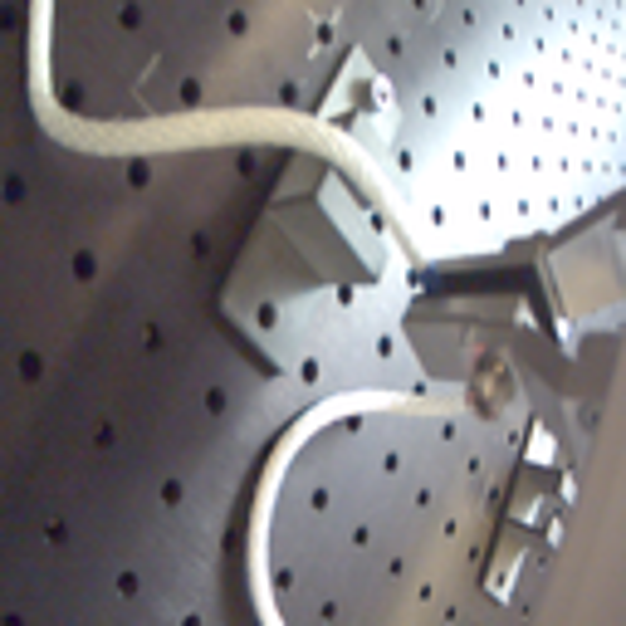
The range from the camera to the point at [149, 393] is 139mm.
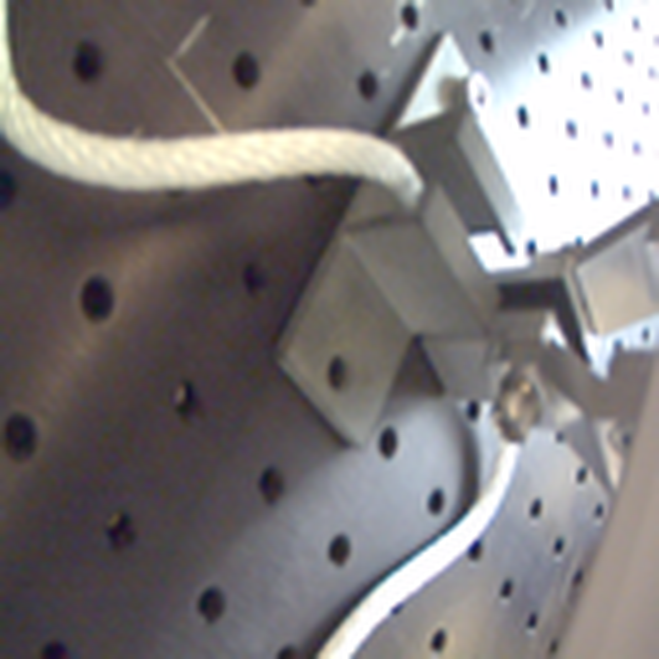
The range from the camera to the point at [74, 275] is 93mm.
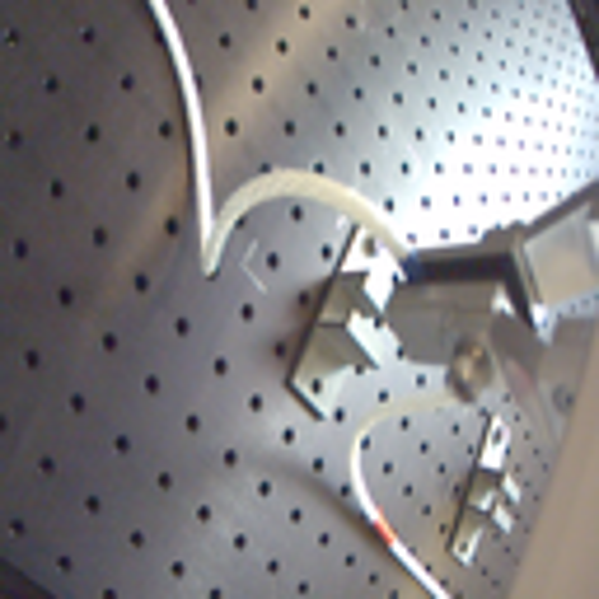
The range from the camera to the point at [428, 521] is 322mm.
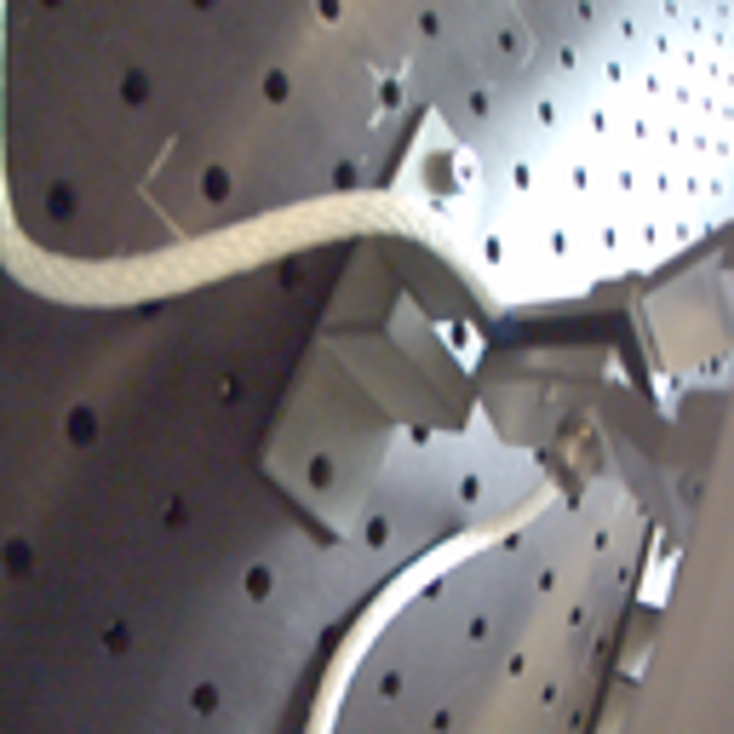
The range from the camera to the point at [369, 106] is 153mm.
